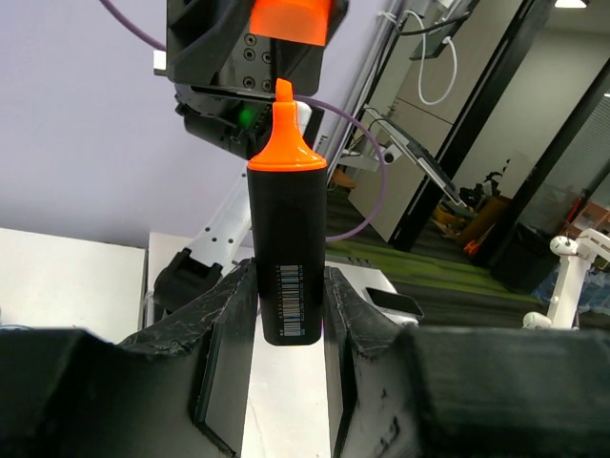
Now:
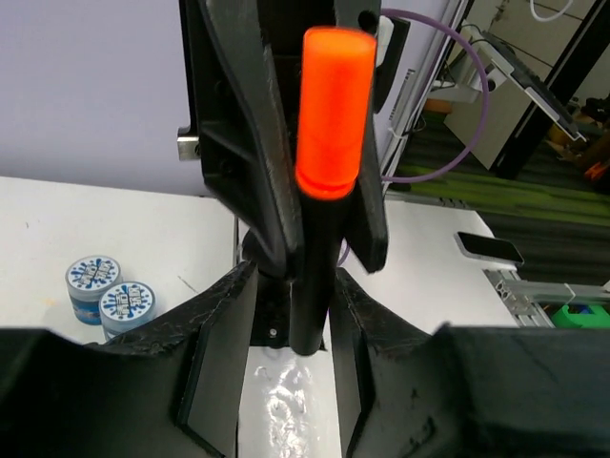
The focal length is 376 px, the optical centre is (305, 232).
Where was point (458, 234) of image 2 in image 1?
[366, 289]
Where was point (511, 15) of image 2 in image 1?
[400, 115]
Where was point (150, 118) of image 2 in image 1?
[57, 155]
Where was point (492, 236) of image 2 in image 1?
[395, 292]
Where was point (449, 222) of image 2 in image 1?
[358, 279]
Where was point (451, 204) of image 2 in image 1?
[358, 263]
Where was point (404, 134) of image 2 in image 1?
hidden
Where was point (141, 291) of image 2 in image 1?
hidden
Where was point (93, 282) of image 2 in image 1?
out of view
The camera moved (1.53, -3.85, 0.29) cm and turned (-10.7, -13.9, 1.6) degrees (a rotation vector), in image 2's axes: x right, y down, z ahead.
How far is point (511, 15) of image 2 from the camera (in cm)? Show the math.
Match in image 1: (400, 115)
Lens distortion: small
Corrected for the turn = (400, 115) rotated by (10.7, 13.9, -1.6) degrees = (514, 10)
Shift in y = 10 − 15 = -5 px, too small to triangulate
Depth by eye ≈ 318.6 cm
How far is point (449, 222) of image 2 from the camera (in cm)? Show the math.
Match in image 1: (358, 279)
Lens distortion: small
Corrected for the turn = (358, 279) rotated by (10.7, 13.9, -1.6) degrees = (456, 206)
Shift in y = 206 − 222 = -16 px
Pixels from centre = 206 − 232 = -26 px
Depth = (focal length × move down − pixels from centre × move ahead) ÷ shift = (376 × (-3.85) − (-26) × 0.29) ÷ (-16) = (-1447.6 − (-7.54)) ÷ (-16) = -1440.06 ÷ (-16) = 90.0 cm
